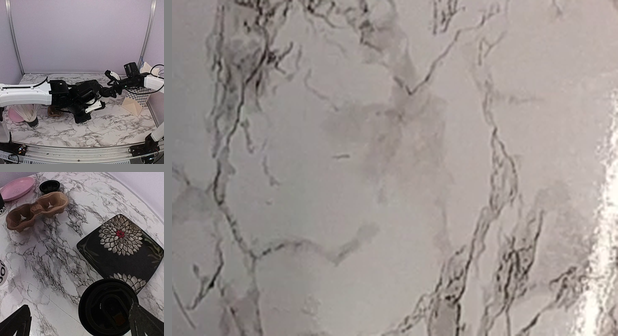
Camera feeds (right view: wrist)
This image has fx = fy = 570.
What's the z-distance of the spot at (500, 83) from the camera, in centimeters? 25.0 centimeters
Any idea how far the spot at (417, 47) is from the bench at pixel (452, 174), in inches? 2.3 inches
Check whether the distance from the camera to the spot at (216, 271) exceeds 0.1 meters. yes
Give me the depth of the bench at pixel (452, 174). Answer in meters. 0.244 meters
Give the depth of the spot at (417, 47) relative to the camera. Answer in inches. 10.0 inches
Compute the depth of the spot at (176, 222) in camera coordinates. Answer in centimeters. 24.5 centimeters
